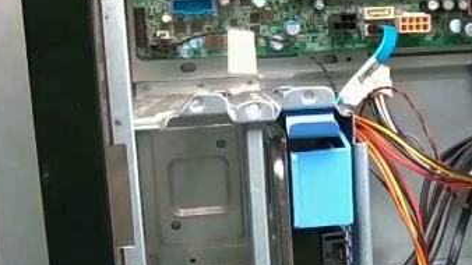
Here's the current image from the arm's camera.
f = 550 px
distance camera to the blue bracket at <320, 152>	18.6cm
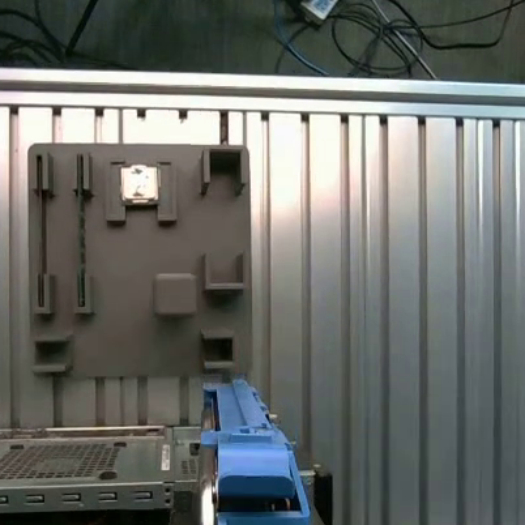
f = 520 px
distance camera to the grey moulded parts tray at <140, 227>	48.2cm
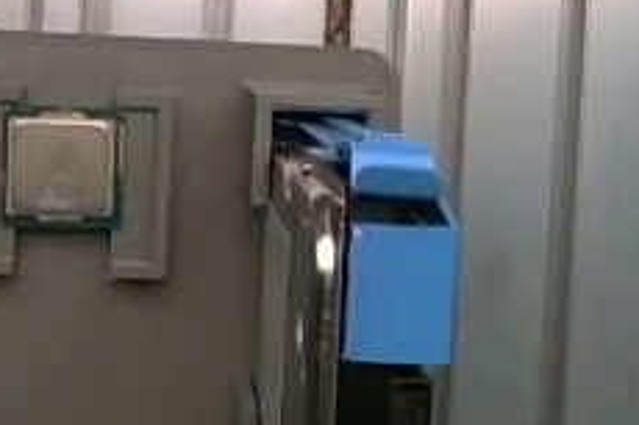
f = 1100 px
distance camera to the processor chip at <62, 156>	33.8cm
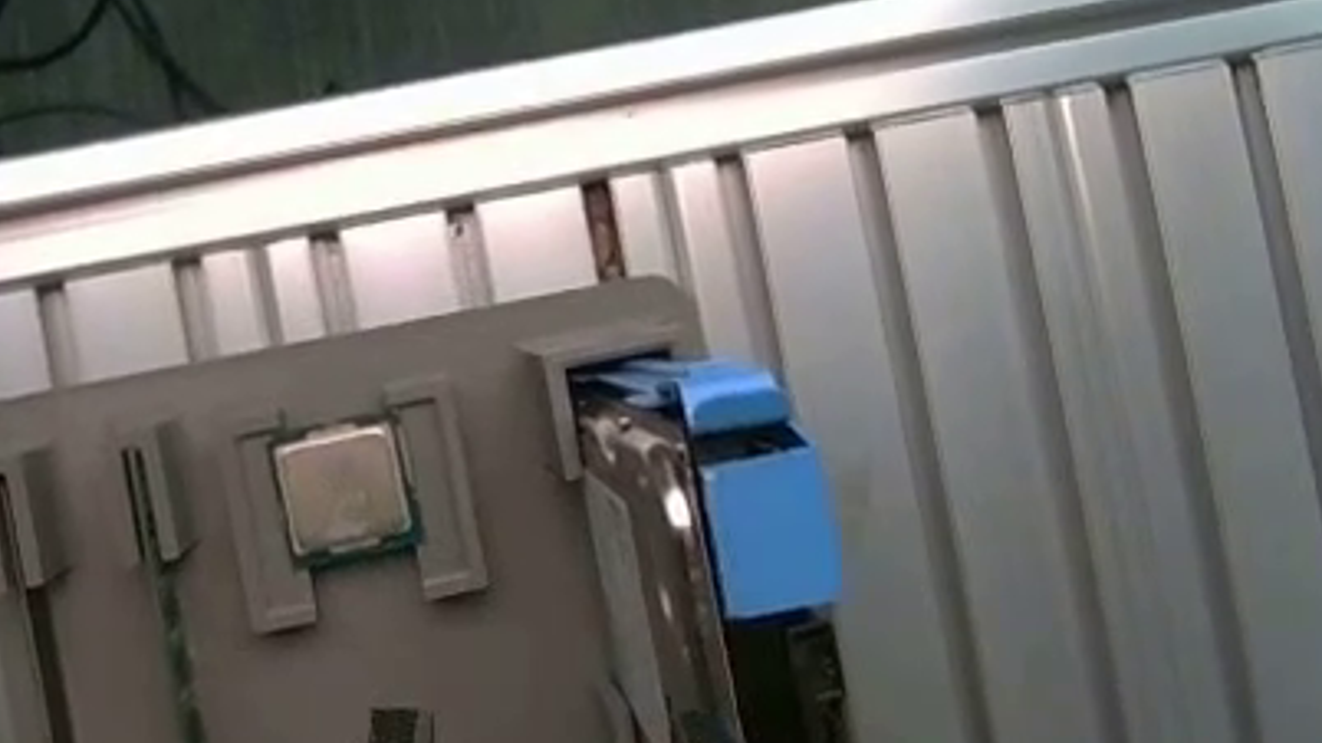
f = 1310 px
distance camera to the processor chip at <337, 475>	35.2cm
